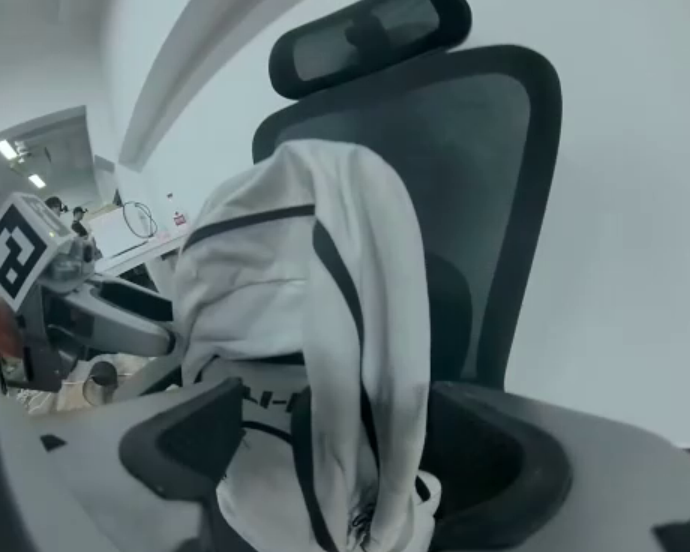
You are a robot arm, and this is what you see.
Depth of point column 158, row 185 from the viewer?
The range from the camera to point column 158, row 185 is 115.1 centimetres.

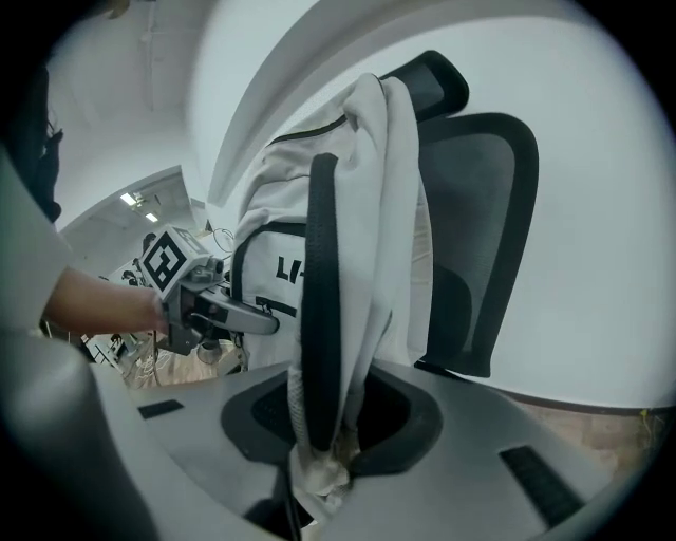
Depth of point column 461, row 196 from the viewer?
The range from the camera to point column 461, row 196 is 21.8 centimetres.

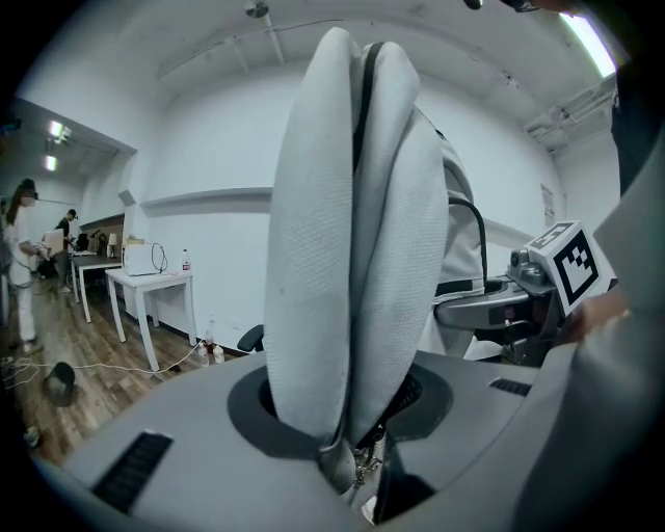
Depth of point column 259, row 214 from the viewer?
The range from the camera to point column 259, row 214 is 110.1 centimetres.

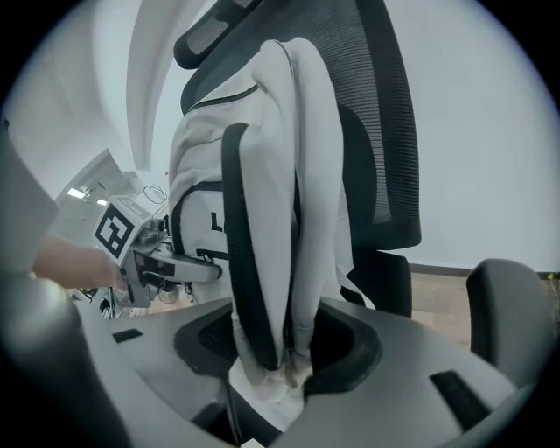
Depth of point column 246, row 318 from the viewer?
The range from the camera to point column 246, row 318 is 6.7 centimetres.

